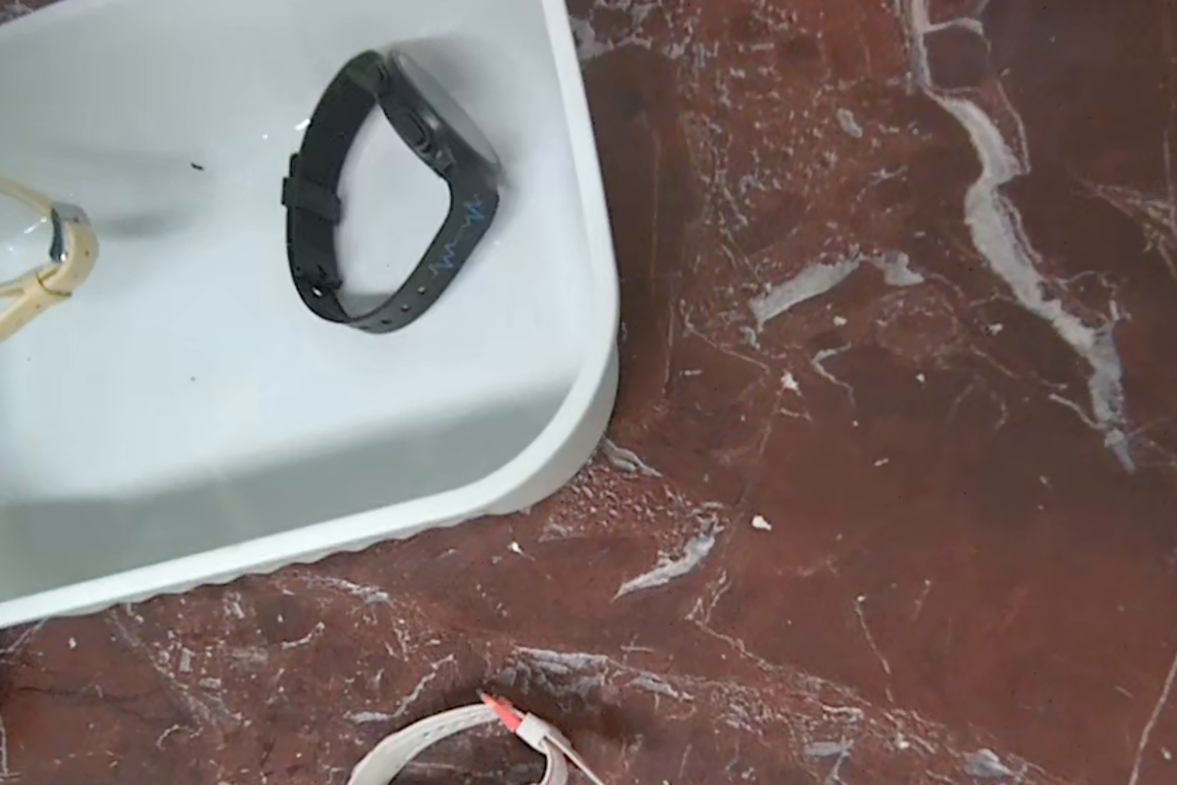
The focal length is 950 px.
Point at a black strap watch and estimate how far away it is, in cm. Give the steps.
Pixel: (371, 89)
Edges: (305, 302), (441, 111)
Apparent span = sqrt((441 - 305)^2 + (302 - 111)^2) = 234 px
Actual span ≈ 7.2 cm
Depth = focal length * actual span / apparent span = 950 * 7.2 / 234 = 29.2 cm
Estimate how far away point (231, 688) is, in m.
0.309
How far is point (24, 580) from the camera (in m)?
0.306
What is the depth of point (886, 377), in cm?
27.5
